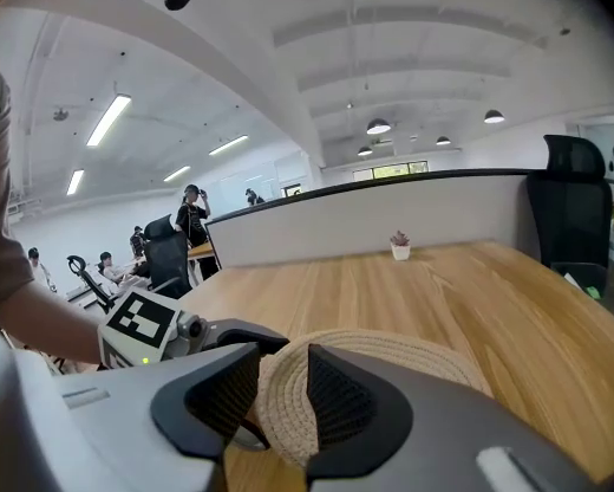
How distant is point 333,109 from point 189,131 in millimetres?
4216

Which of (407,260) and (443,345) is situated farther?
(407,260)

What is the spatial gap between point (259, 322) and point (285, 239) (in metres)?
0.41

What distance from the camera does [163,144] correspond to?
395.6 centimetres

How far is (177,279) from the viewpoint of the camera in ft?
3.79

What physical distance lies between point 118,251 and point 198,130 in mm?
4503

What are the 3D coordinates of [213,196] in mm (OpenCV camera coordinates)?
(-3188, -1747, 5560)

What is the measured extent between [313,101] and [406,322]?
18.204 ft

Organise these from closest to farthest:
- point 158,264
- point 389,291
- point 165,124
point 389,291
point 158,264
point 165,124

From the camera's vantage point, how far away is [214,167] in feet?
17.55

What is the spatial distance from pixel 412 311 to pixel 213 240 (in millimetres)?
861

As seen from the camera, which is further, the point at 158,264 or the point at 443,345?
the point at 158,264

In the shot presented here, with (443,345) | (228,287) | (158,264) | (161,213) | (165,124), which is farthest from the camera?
(161,213)

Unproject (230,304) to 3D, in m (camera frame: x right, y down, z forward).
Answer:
(-0.231, 0.178, 0.493)

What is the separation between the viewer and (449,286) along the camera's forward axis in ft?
1.19

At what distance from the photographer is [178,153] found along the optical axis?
478.3 centimetres

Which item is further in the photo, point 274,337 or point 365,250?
point 365,250

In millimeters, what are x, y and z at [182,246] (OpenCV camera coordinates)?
(-958, -9, 1183)

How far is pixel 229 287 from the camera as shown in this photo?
0.61 m

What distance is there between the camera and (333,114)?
4.81m

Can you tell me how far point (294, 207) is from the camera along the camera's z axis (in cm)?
70.0

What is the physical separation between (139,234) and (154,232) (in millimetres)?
4465

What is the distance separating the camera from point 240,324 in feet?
0.73
